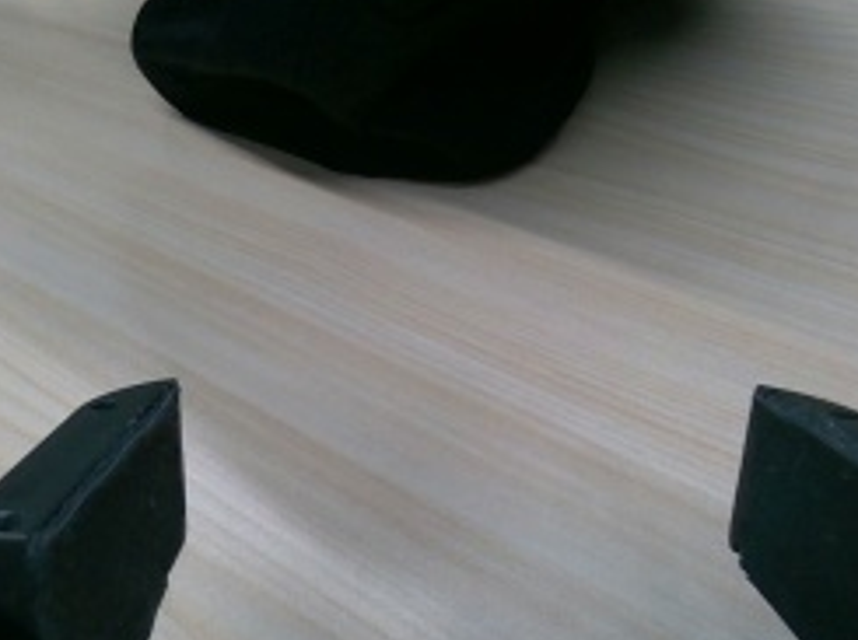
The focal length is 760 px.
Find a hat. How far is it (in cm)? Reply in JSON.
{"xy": [390, 54], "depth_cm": 19.9}
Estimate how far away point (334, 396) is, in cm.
17.2
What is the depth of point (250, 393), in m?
0.17
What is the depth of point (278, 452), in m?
0.16
